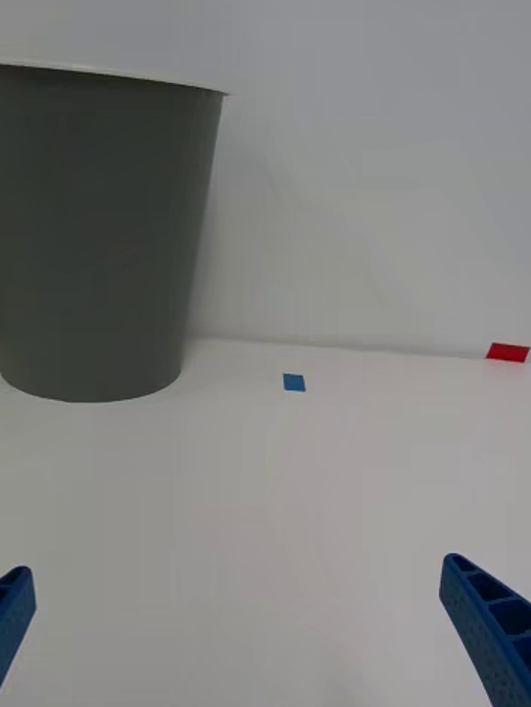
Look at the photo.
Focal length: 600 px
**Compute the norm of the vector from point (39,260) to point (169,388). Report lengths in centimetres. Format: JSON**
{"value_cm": 15.1}

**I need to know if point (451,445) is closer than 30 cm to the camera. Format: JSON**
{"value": false}

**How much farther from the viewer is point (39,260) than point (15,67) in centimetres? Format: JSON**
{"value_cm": 5.6}

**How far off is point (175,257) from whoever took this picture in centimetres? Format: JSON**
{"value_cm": 45.3}

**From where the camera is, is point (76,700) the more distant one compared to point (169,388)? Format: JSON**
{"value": false}

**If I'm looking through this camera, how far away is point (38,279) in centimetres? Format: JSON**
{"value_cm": 41.8}

